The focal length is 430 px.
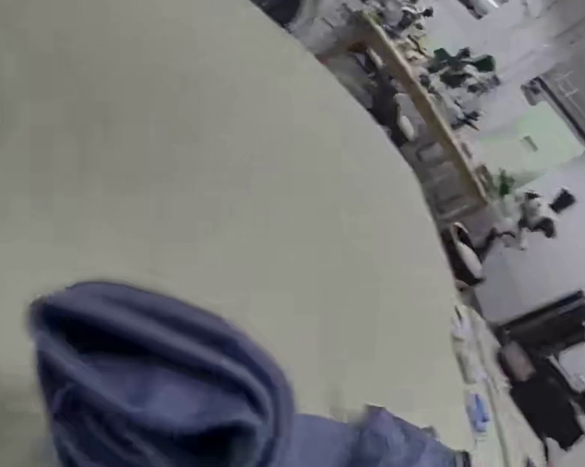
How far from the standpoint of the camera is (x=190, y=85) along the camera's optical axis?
0.489 metres

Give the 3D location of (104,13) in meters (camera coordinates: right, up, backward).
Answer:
(-0.186, 0.236, -0.382)

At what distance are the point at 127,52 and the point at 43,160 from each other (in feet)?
0.639

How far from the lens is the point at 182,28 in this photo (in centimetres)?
53.8

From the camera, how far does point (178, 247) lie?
1.164 feet

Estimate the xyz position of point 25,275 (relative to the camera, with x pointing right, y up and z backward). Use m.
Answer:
(-0.154, -0.023, -0.214)

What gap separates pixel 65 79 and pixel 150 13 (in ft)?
0.762

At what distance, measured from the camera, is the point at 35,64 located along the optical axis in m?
0.273

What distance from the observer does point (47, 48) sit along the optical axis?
29.0 cm

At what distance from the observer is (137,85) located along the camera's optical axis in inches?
15.24

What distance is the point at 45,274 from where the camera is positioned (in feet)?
0.744

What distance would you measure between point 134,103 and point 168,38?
16.8 centimetres

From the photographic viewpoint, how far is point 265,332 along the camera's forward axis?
0.415 m

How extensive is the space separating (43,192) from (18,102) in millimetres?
71

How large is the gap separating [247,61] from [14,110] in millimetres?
539

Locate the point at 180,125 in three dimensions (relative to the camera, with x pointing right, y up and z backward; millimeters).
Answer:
(-114, 116, -431)

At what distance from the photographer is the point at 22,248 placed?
21.8 centimetres
